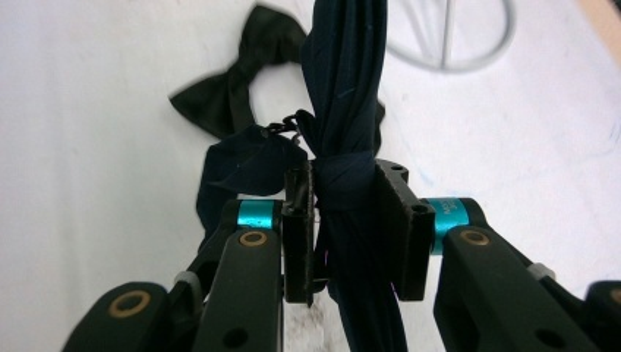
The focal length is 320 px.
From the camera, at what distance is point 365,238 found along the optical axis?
0.309 ft

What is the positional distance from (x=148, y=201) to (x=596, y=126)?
311mm

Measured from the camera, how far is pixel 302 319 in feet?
0.54

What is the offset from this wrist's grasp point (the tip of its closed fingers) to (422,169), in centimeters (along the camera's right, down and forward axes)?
(6.2, -1.0, 9.0)

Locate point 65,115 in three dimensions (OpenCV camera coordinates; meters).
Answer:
(-0.138, -0.034, 0.178)

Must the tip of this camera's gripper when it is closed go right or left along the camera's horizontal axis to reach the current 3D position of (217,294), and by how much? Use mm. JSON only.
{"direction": "left", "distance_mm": 24}

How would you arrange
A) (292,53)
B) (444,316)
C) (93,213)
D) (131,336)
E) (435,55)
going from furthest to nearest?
(435,55)
(292,53)
(93,213)
(444,316)
(131,336)

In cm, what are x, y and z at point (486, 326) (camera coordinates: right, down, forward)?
(2.9, 2.5, 5.2)

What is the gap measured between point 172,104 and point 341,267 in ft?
0.46

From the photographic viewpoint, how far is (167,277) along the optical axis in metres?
0.16

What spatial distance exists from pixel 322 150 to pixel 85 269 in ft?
0.46

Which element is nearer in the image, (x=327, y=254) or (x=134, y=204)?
(x=327, y=254)

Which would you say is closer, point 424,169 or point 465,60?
point 424,169

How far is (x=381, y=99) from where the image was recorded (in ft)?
0.70

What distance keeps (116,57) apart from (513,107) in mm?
269

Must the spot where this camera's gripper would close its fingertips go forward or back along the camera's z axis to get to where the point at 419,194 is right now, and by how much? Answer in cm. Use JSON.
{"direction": "forward", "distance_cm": 8.4}

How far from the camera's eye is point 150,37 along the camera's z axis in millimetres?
201

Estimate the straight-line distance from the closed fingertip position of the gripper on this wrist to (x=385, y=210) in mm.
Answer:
25

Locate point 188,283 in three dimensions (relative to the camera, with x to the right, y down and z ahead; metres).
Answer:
(-0.024, 0.022, 0.063)

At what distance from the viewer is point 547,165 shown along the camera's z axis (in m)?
0.22

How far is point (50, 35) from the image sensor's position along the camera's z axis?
0.19 meters

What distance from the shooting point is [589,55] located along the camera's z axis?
258 mm

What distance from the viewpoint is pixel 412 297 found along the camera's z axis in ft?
0.27

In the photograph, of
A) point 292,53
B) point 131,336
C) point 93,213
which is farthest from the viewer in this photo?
point 292,53

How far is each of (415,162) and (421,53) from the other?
0.281 feet

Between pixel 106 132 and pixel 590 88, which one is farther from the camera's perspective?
pixel 590 88

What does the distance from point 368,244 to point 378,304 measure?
17 mm
